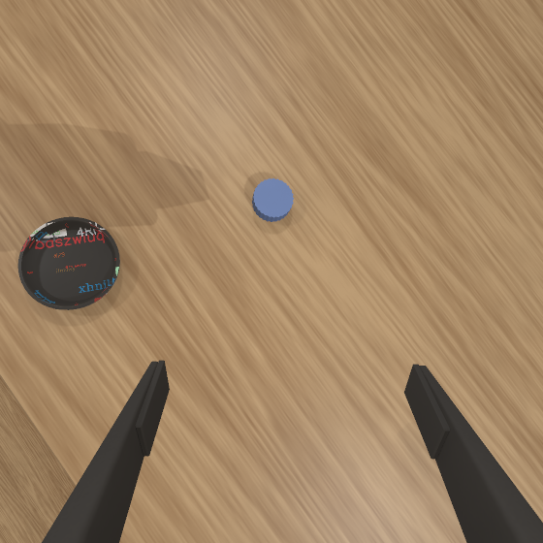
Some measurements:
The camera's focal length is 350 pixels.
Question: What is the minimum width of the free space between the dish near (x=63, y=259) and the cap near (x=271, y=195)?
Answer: 0.11 m

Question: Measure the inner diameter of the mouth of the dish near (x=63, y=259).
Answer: 0.07 m

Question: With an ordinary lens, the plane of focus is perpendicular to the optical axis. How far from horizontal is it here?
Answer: 12°

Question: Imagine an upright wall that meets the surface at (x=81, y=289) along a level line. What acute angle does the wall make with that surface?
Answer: 90°

